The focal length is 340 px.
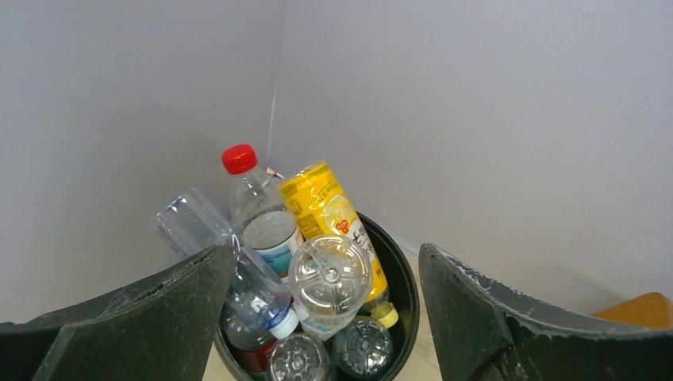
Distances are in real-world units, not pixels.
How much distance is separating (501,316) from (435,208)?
23.60 inches

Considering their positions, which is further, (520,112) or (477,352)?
(520,112)

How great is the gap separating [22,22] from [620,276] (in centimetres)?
79.6

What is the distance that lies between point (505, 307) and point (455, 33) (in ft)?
1.492

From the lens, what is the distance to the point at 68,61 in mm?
272

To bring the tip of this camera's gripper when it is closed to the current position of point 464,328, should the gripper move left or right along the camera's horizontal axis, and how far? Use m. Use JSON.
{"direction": "right", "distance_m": 0.042}

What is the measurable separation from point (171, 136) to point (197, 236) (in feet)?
0.621

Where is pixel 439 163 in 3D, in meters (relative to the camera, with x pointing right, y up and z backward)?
(0.168, 0.052, -0.586)

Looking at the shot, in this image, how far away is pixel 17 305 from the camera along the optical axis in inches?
13.73

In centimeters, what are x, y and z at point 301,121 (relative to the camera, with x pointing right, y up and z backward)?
(-7.7, 14.3, -67.0)

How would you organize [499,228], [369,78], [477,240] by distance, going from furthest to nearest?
[477,240] → [499,228] → [369,78]

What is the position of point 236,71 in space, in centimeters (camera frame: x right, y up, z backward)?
(-15.4, 18.0, -50.1)

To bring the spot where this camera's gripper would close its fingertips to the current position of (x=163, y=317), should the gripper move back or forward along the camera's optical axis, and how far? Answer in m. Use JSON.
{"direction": "back", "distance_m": 0.059}

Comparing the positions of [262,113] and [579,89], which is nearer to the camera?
[579,89]

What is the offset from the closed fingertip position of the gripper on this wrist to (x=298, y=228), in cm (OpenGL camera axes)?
(-4.2, -1.5, -24.1)

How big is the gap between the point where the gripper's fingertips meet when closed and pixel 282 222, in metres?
0.231

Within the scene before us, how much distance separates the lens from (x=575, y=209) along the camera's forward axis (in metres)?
0.522

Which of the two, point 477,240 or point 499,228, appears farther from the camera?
point 477,240

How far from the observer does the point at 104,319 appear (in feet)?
0.228

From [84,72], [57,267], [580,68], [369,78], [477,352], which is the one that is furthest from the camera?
[369,78]

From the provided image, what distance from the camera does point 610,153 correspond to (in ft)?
1.473

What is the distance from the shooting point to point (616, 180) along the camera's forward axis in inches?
18.36

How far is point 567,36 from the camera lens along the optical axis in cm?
39.7

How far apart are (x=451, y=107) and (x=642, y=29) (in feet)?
0.725

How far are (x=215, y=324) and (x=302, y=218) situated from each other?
263 mm

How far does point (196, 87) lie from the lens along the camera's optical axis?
43.7 cm

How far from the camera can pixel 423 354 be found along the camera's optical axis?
63.8 cm
